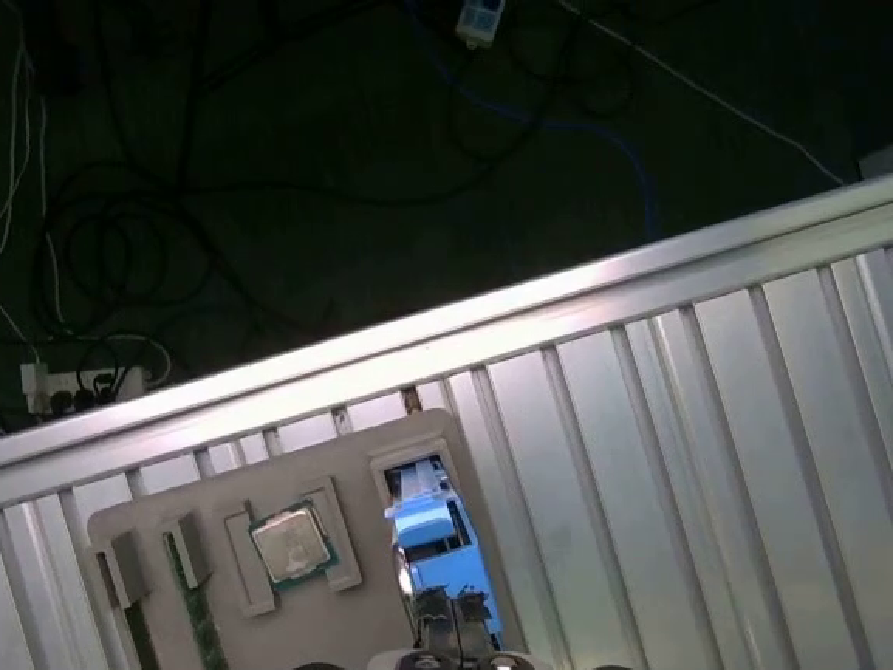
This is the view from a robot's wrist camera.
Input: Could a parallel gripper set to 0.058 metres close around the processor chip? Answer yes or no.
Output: Yes.
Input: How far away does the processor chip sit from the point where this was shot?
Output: 0.316 metres.
